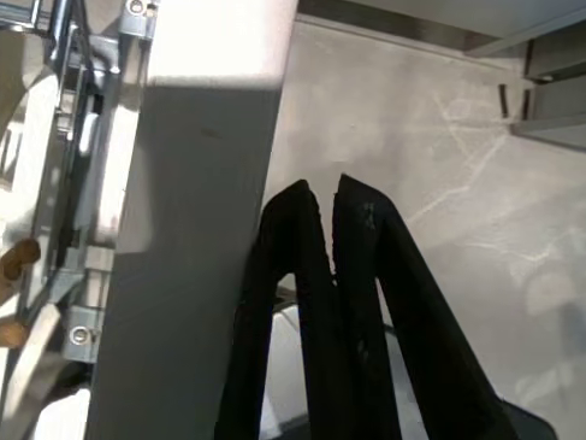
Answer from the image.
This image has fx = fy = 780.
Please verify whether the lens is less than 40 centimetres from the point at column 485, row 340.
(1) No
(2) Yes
1
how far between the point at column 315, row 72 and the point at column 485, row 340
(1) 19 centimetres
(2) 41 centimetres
2
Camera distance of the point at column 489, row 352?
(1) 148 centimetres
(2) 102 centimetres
2
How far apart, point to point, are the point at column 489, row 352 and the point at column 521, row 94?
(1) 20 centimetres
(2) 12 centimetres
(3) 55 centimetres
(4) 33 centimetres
4
